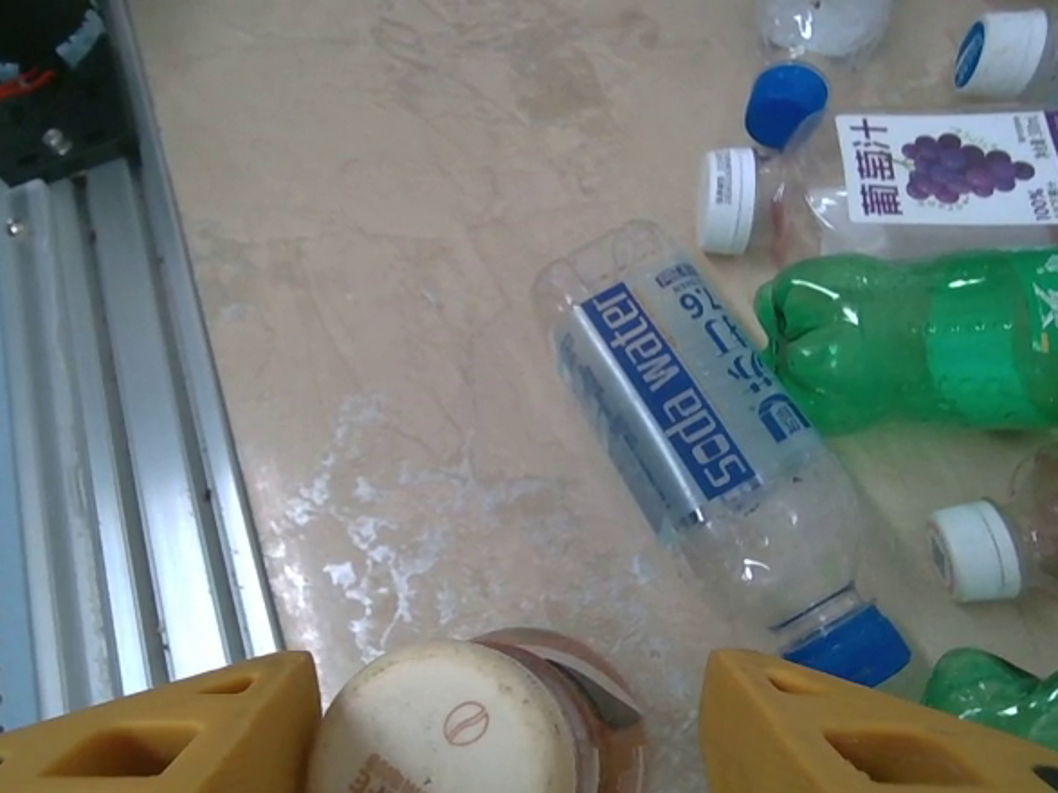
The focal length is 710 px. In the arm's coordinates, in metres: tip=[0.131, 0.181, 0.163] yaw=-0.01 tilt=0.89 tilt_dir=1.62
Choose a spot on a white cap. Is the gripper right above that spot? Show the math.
White cap: pixel (442, 759)
Where the gripper would land: (511, 684)
Gap right in the picture ≈ -0.007 m
Gap up in the picture ≈ -0.009 m
Picture right, in the arm's axes = (cos(yaw), sin(yaw)) = (cos(-0.01), sin(-0.01)) = (1.000, -0.010)
Picture up, in the arm's axes = (-sin(yaw), cos(yaw)) = (0.010, 1.000)
Move = gap right × picture right + gap up × picture up = -0.007 × (1.000, -0.010) + (-0.009) × (0.010, 1.000) = (-0.007, -0.009) m
New position = tip + move = (0.131, 0.181) + (-0.007, -0.009) = (0.124, 0.172) m
Distance to move = √((-0.007)² + (-0.009)²) = 0.011 m
Lined up (within 0.02 m)? 0.011 < 0.02, so yes
